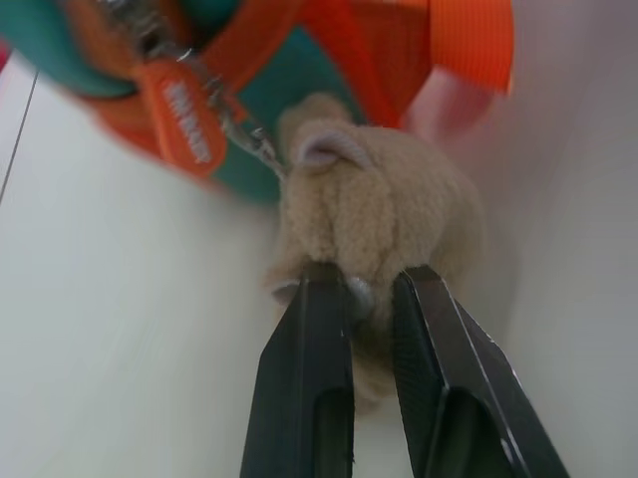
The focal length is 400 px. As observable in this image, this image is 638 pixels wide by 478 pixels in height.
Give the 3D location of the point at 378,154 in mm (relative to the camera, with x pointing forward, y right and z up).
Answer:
(92, 14, 20)

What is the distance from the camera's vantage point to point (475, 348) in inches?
2.57

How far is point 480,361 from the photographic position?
63 mm

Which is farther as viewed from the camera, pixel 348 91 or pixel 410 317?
pixel 348 91

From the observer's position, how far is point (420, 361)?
0.218 feet

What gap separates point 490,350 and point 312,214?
44 millimetres

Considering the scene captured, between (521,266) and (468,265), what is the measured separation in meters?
0.036

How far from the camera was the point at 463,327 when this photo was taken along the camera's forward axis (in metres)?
0.069

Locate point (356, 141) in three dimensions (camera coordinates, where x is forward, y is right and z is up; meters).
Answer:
(0.087, 0.008, 0.022)

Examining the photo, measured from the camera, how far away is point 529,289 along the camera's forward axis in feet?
0.417

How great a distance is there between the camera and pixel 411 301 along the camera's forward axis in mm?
73

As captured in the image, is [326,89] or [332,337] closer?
[332,337]

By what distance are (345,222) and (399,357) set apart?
3.0 centimetres

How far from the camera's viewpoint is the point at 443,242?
0.319 feet

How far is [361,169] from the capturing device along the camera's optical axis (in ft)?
0.290

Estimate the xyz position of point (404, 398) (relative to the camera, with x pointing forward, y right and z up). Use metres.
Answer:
(0.076, 0.016, -0.031)

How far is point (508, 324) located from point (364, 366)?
0.064 metres

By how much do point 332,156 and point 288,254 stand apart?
2.4 centimetres

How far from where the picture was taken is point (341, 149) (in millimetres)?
87

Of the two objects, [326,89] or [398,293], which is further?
[326,89]
